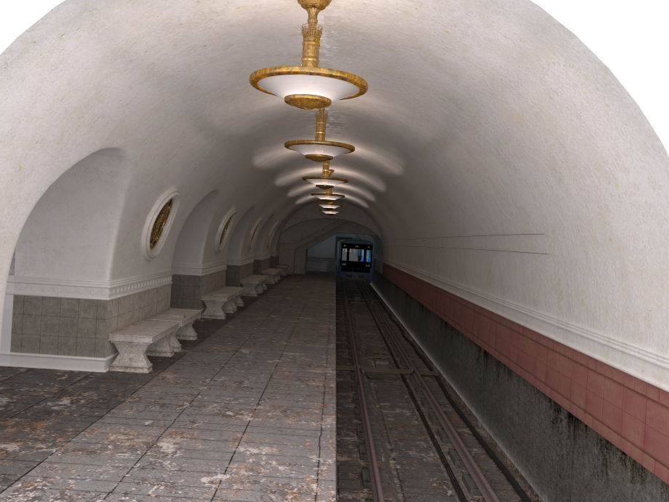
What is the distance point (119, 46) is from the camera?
5296mm

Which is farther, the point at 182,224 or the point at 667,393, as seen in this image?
the point at 182,224

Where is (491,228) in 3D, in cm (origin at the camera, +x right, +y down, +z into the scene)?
(237, -34, 976)

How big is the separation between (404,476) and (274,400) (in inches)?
89.8

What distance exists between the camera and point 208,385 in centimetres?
829

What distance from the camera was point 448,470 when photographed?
886cm

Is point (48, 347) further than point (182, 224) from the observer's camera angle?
No

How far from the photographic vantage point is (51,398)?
284 inches

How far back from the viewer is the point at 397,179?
15.2 metres

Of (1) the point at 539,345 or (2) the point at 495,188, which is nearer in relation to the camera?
(1) the point at 539,345

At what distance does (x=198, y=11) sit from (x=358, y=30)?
5.27ft

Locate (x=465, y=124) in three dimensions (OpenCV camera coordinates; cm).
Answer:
(157, -151, 766)

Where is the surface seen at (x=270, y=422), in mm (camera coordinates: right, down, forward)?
(-676, 1807, 6782)

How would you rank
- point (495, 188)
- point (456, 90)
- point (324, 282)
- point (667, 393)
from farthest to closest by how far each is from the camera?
point (324, 282) > point (495, 188) > point (456, 90) > point (667, 393)

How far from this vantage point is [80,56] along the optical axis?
503cm

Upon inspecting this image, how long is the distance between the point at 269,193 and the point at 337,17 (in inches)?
551

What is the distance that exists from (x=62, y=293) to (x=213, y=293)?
7066mm

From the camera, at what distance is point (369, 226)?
33176mm

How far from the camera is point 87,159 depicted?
774 centimetres

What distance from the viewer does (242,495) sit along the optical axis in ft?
15.9

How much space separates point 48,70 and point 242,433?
3.74 m

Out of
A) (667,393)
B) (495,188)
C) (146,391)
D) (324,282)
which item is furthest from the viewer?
(324,282)

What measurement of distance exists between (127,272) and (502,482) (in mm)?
5918
